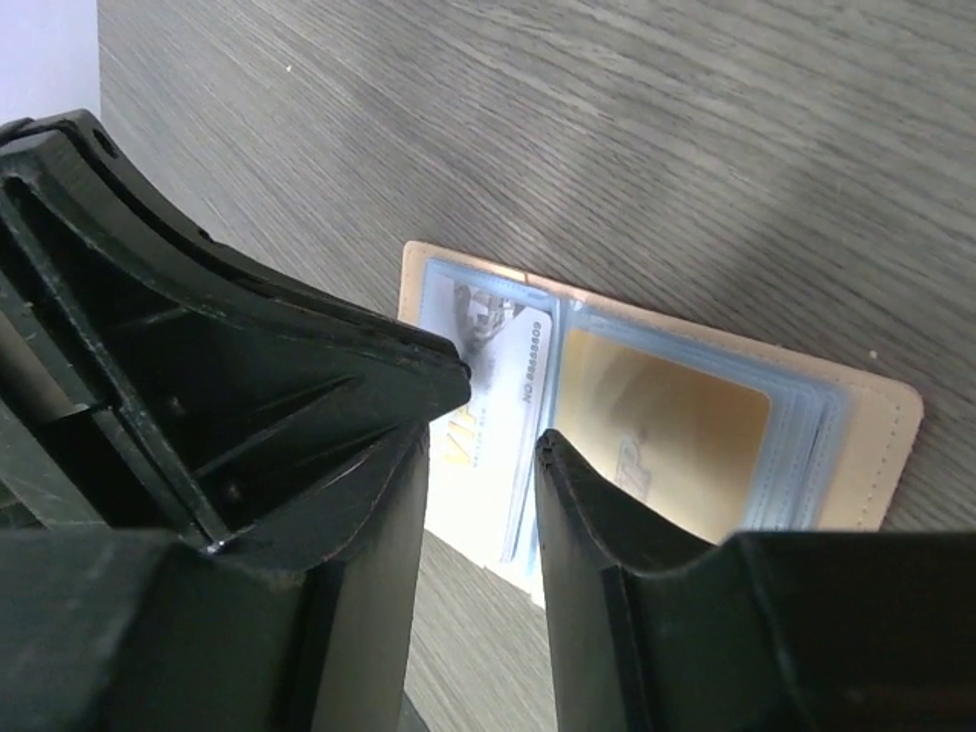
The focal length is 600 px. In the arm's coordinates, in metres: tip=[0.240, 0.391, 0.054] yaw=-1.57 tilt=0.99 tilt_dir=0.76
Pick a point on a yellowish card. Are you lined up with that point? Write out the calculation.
Yellowish card: at (668, 430)
Spot straight below the gripper: (569, 408)
Gap right in the picture ~ 0.032 m
Gap up in the picture ~ 0.001 m
Picture right, in the arm's axes = (cos(yaw), sin(yaw)) = (cos(-1.57), sin(-1.57)) = (0.001, -1.000)
Picture up, in the arm's axes = (-sin(yaw), cos(yaw)) = (1.000, 0.001)
Move = gap right * picture right + gap up * picture up = 0.032 * (0.001, -1.000) + 0.001 * (1.000, 0.001) = (0.001, -0.032) m
Goal = tip + move = (0.240, 0.391) + (0.001, -0.032) = (0.241, 0.359) m
Distance to move = sqrt(0.001**2 + (-0.032)**2) = 0.032 m
Lined up (within 0.02 m)? 0.032 >= 0.02, so no
